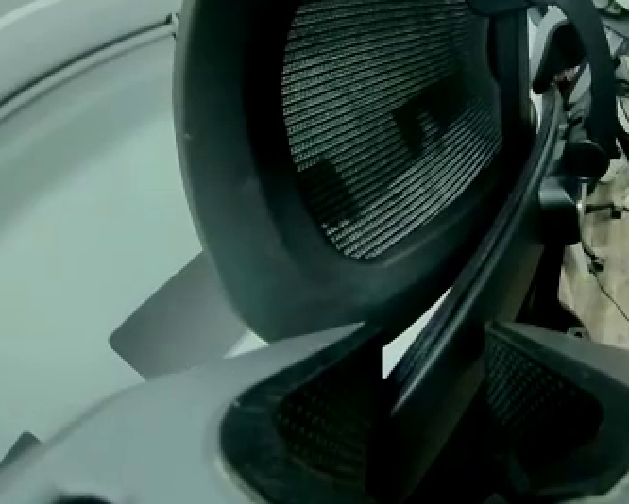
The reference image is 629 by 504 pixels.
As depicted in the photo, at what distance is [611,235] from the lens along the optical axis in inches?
34.41

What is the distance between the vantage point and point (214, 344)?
0.815 m

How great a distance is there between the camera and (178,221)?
101.8 cm

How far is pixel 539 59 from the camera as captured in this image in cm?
19.6

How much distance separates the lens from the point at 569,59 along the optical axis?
181 mm

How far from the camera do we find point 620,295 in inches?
27.96

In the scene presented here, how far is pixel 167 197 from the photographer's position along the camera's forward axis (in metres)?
0.994

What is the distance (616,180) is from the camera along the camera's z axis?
38.47 inches

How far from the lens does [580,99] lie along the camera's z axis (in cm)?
17.4
